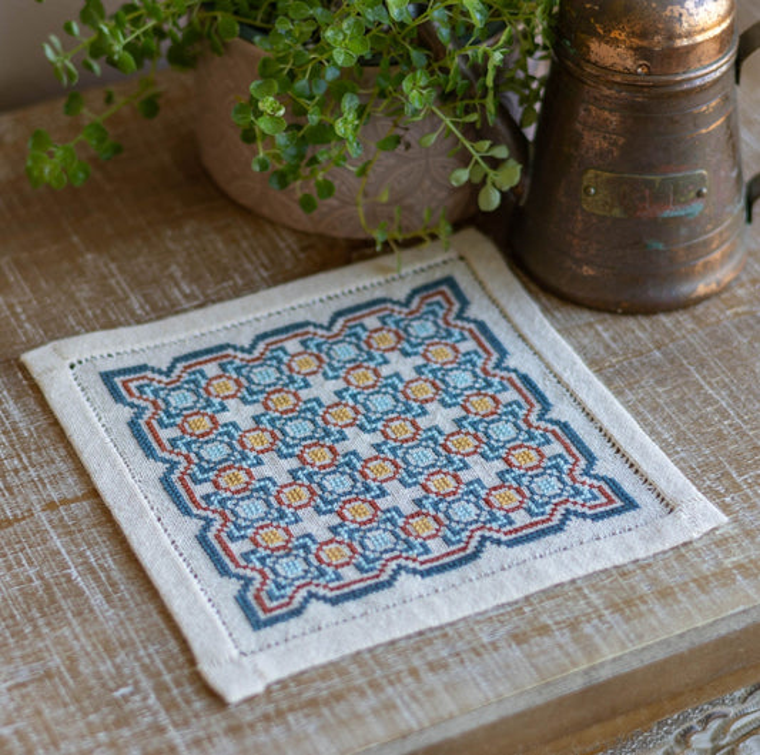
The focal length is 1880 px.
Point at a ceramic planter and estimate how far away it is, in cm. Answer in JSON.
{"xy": [337, 211], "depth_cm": 83.9}
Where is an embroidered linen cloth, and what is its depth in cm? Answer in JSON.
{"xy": [360, 460], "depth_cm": 75.6}
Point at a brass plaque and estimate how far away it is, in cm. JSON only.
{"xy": [645, 194], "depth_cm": 78.0}
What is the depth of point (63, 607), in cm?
70.4
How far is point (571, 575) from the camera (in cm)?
71.1
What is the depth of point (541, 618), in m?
0.70
